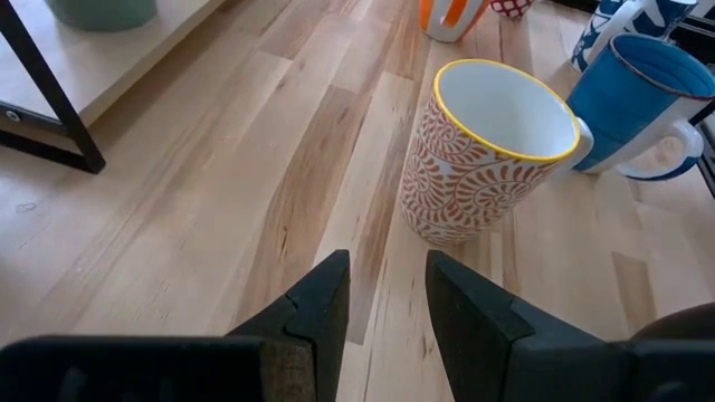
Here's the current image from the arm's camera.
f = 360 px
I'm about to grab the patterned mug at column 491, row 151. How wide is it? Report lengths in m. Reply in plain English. My estimate is 0.116 m.
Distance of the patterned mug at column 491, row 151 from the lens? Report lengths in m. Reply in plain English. Approximately 0.179 m.
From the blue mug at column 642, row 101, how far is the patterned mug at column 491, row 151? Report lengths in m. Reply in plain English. 0.183 m or so.
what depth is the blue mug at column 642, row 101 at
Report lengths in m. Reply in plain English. I'd estimate 0.271 m.
